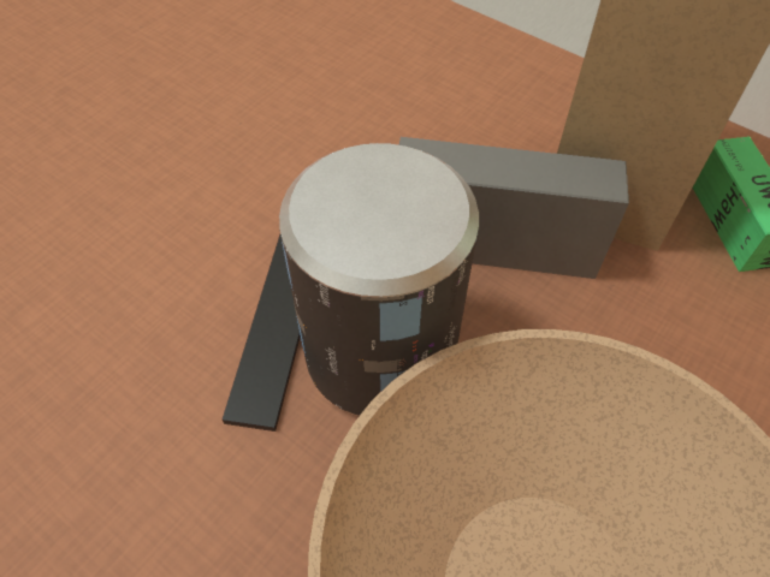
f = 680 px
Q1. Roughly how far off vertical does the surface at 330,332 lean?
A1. around 0 deg

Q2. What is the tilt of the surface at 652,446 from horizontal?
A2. around 52 deg

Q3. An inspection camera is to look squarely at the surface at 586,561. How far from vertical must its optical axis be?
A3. around 0 deg

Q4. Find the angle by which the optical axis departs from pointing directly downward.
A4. around 35 deg

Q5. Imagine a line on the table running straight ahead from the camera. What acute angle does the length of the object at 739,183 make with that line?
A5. around 9 deg

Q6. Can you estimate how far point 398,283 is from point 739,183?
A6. around 231mm

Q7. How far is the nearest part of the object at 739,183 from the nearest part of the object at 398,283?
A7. around 163mm

